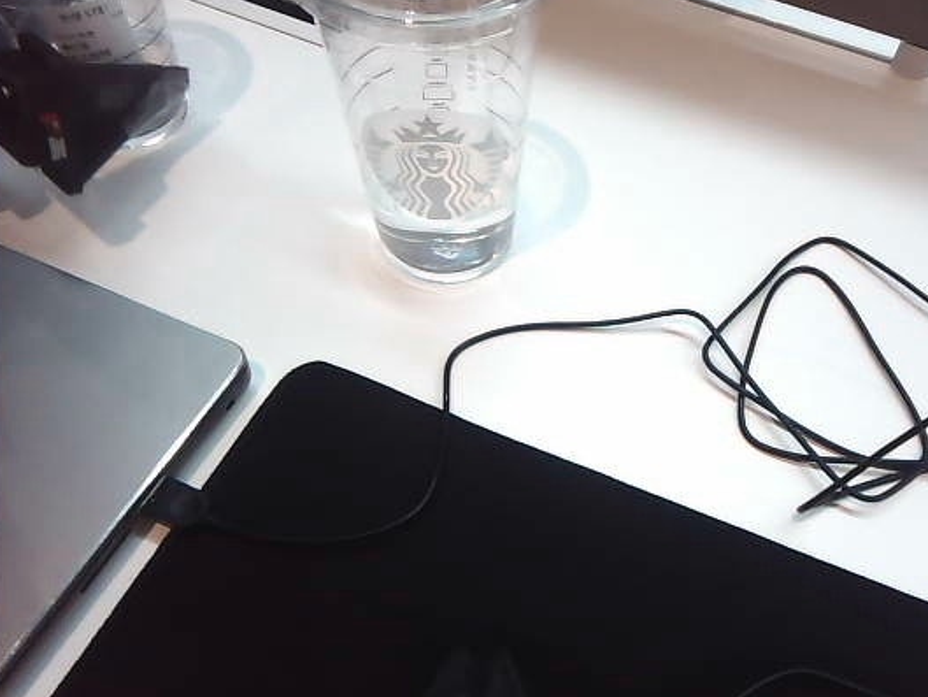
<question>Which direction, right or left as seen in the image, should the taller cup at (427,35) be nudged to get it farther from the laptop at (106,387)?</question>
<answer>right</answer>
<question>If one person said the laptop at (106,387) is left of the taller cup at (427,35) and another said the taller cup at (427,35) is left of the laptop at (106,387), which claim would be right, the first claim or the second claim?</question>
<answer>the first claim</answer>
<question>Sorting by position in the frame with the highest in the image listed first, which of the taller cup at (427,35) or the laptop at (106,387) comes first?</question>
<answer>the taller cup</answer>
